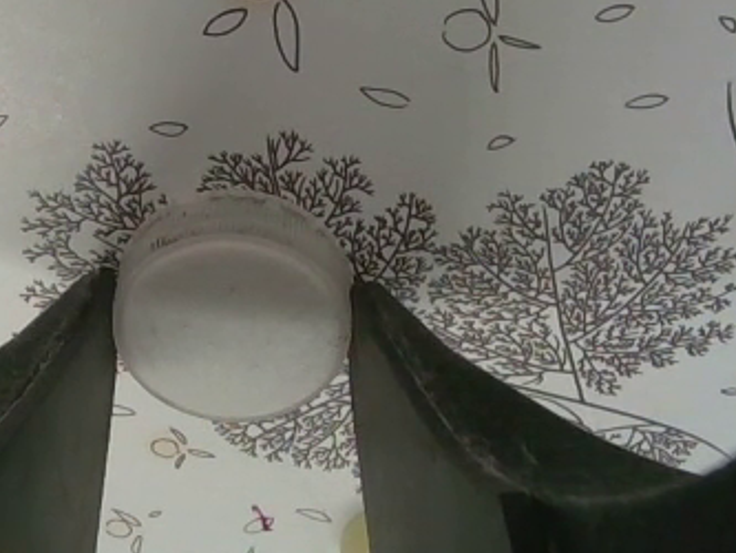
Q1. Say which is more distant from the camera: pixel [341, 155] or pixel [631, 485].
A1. Pixel [341, 155]

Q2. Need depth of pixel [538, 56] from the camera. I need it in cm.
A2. 12.6 centimetres

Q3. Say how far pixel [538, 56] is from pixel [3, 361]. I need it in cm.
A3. 8.4 centimetres

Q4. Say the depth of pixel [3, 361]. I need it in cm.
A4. 10.0 centimetres

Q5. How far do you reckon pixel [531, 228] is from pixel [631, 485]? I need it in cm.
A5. 7.8 centimetres

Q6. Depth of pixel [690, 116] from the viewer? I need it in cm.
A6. 13.4 centimetres

